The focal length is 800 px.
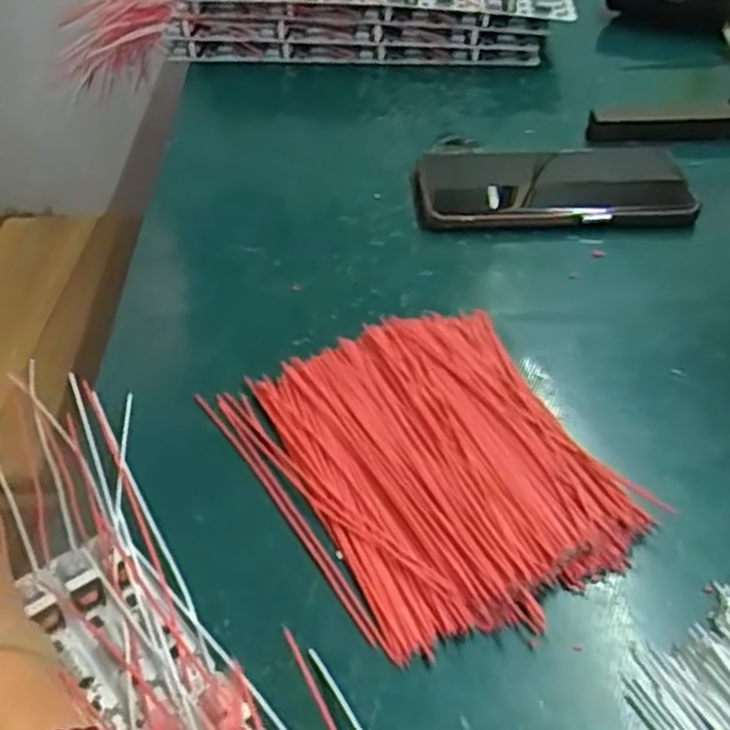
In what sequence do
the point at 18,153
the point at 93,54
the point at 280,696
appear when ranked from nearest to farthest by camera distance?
the point at 280,696
the point at 93,54
the point at 18,153

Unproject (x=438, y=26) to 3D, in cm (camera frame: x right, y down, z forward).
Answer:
(5.6, -25.6, 60.7)

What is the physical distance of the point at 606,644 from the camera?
0.285 meters

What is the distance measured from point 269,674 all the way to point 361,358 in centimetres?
14.8

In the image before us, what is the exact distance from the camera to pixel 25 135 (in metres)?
1.466

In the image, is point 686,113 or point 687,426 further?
point 686,113

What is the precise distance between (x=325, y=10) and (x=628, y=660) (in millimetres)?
515

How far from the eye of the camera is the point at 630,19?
0.663 m

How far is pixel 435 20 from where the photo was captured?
603mm

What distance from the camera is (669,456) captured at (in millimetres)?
355

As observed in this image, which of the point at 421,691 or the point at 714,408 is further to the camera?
the point at 714,408

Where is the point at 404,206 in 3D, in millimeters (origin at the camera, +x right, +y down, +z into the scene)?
(24, -96, 484)

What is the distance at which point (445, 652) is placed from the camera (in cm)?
28.3

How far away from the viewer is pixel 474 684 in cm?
27.6

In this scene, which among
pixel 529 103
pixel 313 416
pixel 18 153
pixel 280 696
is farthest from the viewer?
pixel 18 153

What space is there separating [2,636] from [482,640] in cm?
16.0

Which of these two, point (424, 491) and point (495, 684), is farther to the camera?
point (424, 491)

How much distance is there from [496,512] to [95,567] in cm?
15.1

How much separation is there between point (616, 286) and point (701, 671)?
0.710 feet

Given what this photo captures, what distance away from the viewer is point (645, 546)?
1.043 feet

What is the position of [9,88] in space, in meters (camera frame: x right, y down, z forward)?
(-0.621, -0.483, 1.402)

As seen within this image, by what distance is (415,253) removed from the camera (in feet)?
1.492

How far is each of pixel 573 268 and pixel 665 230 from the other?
6.8 centimetres
